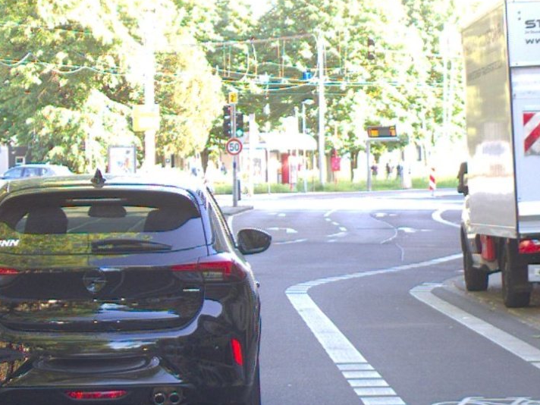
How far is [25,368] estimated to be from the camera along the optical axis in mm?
12787

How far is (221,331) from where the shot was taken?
42.2 feet

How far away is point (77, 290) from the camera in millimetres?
12877

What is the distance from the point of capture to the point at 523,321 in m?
24.8

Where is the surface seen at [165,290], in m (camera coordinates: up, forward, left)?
(-0.43, 12.73, 0.51)

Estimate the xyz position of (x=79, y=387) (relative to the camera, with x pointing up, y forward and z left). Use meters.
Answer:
(-0.90, 12.71, 0.93)

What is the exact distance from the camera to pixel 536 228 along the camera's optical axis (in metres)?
25.4

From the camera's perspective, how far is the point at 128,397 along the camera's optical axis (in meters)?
12.7

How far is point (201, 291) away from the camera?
12.8 m

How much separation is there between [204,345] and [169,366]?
16.4 inches

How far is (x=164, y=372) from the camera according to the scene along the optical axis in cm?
1256

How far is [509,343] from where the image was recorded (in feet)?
69.7

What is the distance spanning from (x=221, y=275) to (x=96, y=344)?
71cm

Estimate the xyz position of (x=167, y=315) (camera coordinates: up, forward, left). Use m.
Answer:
(-0.56, 12.87, 0.51)
